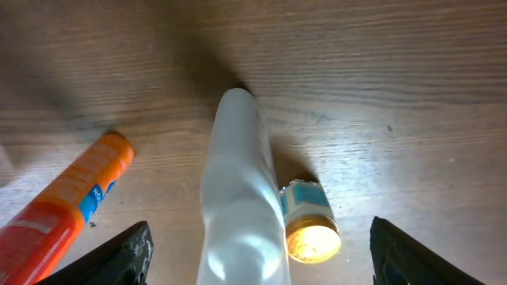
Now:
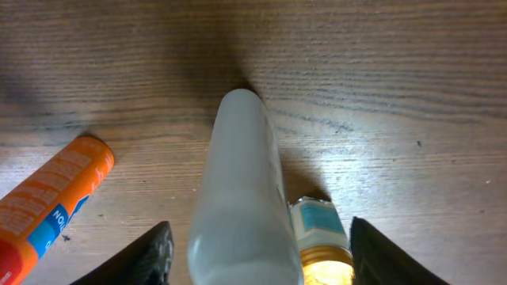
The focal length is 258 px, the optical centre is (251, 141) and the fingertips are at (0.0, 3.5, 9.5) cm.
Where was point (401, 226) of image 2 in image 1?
[383, 203]
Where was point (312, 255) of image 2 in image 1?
[301, 223]
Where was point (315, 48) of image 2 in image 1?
[295, 53]
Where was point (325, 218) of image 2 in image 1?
[313, 195]
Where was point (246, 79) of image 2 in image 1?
[240, 80]
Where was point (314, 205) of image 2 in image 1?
[304, 185]
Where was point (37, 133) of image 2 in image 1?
[71, 132]
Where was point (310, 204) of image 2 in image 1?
[300, 185]
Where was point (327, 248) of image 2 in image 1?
[314, 217]
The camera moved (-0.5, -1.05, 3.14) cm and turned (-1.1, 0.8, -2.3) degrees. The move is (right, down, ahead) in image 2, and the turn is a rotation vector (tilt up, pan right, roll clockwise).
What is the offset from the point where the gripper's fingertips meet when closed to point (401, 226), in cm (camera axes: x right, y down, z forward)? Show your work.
Match in image 1: (383, 203)
Lens distortion: small
With the camera's turn undone = (383, 203) rotated by (1.1, -0.8, 2.3) degrees = (375, 202)
Disparity in x = 375 - 401 = -26 px
Pixels from centre = 375 - 251 = 124 px
Depth = (focal length · move right - pixels from centre · move ahead) / disparity = (258 · (-0.5) - 124 · 3.14) / (-26) = (-129 - 389.36) / (-26) = -518.36 / (-26) = 19.9 cm
Right of the camera ≈ 11.7 cm
Down from the camera ≈ 6.7 cm
Offset = (right, down, depth) - fingertips = (11.7, 6.7, 19.9) - (0.0, 3.5, 9.5) = (11.7, 3.2, 10.4) cm
Would closing now pinch that exact spot? no
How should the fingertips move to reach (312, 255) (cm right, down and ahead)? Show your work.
Match in image 1: (301, 223)
Lens distortion: small
With the camera's turn undone = (301, 223) rotated by (1.1, -0.8, 2.3) degrees = (294, 219)
Disparity in y = 219 - 255 = -36 px
Pixels from centre = 219 - 141 = 78 px
Depth = (focal length · move down - pixels from centre · move ahead) / disparity = (258 · (-1.05) - 78 · 3.14) / (-36) = (-270.9 - 244.92) / (-36) = -515.82 / (-36) = 14.3 cm
Right of the camera = (x - centre x) · depth / focal length = (312 - 251) · 14.3 / 258 = 3.4 cm
Down from the camera = (y - centre y) · depth / focal length = (255 - 141) · 14.3 / 258 = 6.3 cm
Offset = (right, down, depth) - fingertips = (3.4, 6.3, 14.3) - (0.0, 3.5, 9.5) = (3.4, 2.8, 4.8) cm
Would closing now pinch that exact spot? no
